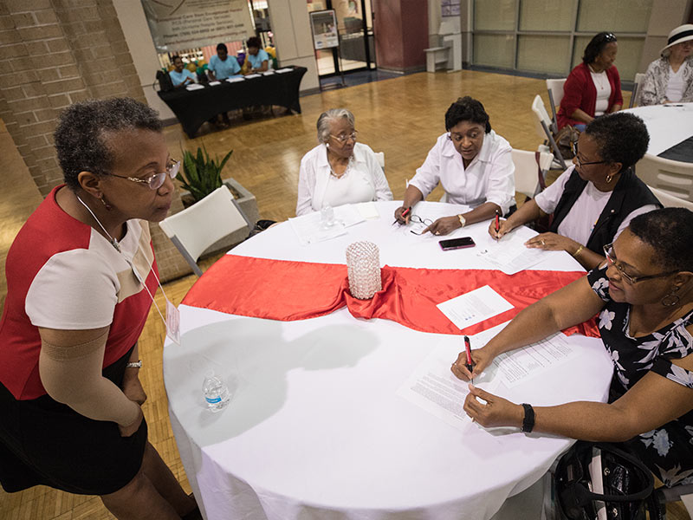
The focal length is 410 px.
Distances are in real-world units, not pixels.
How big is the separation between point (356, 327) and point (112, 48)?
316cm

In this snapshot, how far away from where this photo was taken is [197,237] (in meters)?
2.40

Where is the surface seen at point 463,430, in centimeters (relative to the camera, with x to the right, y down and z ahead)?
(33, 48, 116)

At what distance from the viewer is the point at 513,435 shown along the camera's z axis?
1.14m

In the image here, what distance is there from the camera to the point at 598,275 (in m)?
1.45

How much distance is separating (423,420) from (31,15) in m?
3.41

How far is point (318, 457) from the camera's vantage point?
43.9 inches

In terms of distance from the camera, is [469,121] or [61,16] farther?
[61,16]

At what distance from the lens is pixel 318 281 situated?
1869 mm

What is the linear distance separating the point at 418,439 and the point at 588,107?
442 cm

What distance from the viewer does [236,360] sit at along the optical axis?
1485 mm

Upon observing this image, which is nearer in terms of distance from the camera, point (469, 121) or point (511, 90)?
point (469, 121)

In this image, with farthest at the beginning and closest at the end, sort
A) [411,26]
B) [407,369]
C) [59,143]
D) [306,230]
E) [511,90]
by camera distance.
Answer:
[411,26] → [511,90] → [306,230] → [407,369] → [59,143]

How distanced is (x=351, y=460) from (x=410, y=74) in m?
11.7

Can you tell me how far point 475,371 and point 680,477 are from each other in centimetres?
80

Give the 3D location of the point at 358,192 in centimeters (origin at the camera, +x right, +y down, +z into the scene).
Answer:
(8, -47, 285)

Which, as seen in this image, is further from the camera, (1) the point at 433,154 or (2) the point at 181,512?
(1) the point at 433,154

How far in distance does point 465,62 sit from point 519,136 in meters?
6.65

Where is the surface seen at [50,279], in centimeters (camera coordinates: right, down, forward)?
(-70, 5, 96)

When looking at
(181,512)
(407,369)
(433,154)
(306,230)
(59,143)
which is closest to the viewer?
(59,143)

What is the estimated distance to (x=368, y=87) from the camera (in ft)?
33.7

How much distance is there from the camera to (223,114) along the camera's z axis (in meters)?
8.87

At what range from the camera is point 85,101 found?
1030mm
